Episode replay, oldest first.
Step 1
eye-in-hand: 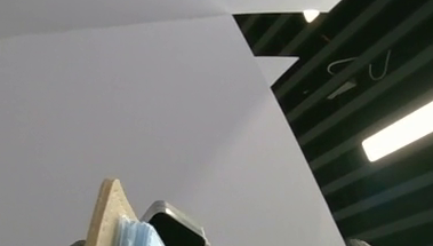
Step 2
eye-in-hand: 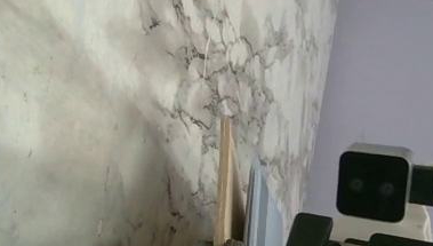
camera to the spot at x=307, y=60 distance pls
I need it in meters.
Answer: 0.55 m
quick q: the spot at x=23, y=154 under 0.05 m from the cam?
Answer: no
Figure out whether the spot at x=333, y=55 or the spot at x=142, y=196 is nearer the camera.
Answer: the spot at x=142, y=196
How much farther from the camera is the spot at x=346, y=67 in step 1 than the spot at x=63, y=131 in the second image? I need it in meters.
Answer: 2.26 m
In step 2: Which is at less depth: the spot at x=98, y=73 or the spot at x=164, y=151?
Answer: the spot at x=98, y=73
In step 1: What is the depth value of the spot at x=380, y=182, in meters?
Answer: 2.32 m
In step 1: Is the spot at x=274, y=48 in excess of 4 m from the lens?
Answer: no
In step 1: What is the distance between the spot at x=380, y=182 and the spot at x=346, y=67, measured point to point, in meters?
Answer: 0.57 m
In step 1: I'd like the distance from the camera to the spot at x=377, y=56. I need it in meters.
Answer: 2.22 m
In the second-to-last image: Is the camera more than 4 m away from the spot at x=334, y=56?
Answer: no
